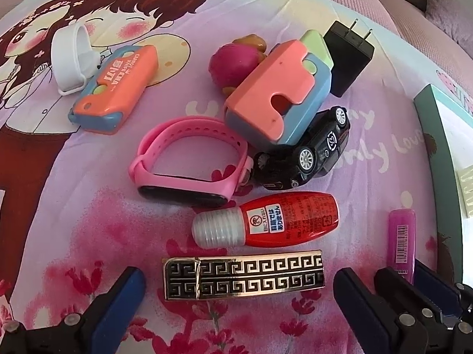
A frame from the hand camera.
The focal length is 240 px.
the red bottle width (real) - 1.0 inches
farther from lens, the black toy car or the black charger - the black charger
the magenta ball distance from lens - 4.9 inches
